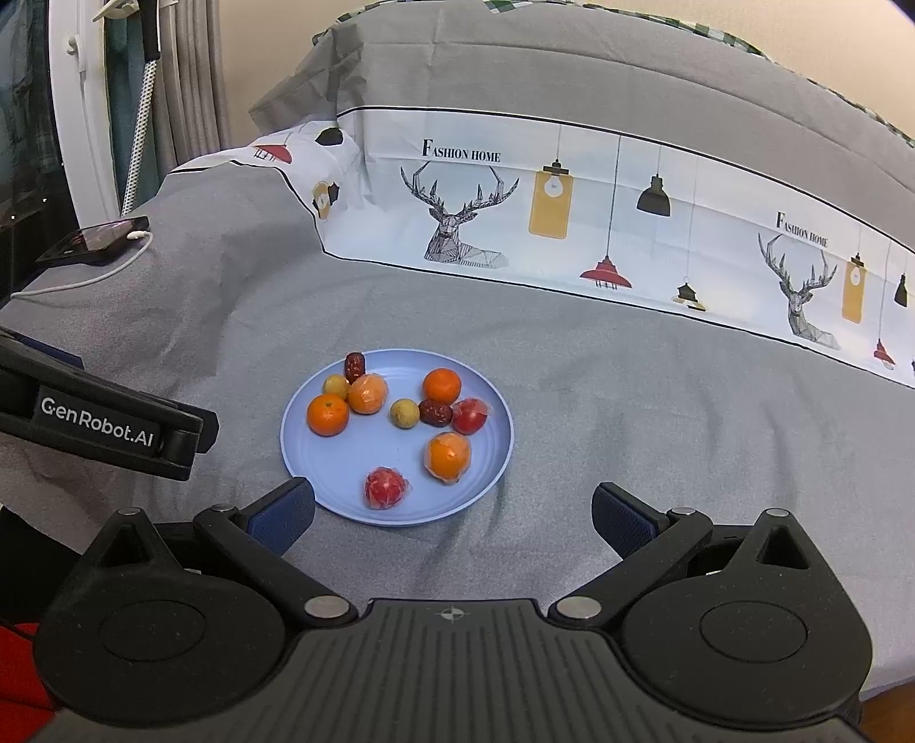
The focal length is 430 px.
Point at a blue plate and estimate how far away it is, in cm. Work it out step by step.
Pixel: (342, 457)
Endpoints: (279, 438), (513, 438)
Apparent span = 513 - 279 = 234 px
True span ≈ 19.8 cm
Depth = focal length * true span / apparent span = 430 * 19.8 / 234 = 36.4 cm
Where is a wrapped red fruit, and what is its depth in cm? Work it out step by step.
Pixel: (386, 486)
Endpoints: (363, 488), (408, 488)
Apparent span = 408 - 363 = 45 px
True span ≈ 3.3 cm
Depth = focal length * true span / apparent span = 430 * 3.3 / 45 = 31.5 cm
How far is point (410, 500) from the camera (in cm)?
32.5
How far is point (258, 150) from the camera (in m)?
0.53
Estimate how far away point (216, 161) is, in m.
0.49
